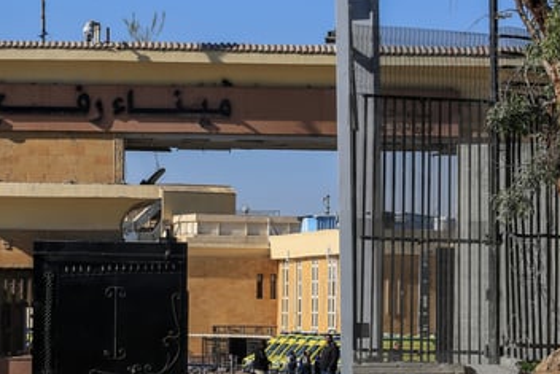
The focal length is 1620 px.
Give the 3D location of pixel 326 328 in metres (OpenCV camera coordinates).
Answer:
(1.52, 4.58, 52.58)

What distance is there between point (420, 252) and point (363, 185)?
3.50 feet

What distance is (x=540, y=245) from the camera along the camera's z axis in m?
20.1

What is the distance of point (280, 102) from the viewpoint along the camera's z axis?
3791 cm

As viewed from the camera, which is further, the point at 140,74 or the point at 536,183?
the point at 140,74

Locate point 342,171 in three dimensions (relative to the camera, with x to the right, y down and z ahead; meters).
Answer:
(0.74, -0.19, 19.12)

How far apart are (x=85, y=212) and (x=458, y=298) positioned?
20491 millimetres

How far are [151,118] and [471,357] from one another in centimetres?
1912

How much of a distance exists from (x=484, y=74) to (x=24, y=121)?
19.2 m

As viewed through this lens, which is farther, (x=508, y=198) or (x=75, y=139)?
(x=75, y=139)

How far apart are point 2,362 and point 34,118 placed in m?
9.00

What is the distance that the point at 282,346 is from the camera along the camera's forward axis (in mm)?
49485

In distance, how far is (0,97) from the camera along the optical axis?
3761 centimetres

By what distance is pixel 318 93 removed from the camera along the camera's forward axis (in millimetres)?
38069

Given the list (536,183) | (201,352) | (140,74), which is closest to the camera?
(536,183)

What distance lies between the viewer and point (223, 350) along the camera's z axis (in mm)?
52534

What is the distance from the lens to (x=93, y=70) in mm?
37819

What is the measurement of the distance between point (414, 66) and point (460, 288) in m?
3.01

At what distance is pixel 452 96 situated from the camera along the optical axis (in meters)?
20.6

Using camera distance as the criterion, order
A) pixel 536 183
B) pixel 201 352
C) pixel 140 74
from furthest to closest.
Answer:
pixel 201 352
pixel 140 74
pixel 536 183

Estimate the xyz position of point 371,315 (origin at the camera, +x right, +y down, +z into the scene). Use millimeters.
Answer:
(1084, 1529, 19312)

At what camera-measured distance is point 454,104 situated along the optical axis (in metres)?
20.0

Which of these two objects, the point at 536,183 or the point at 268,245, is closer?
the point at 536,183
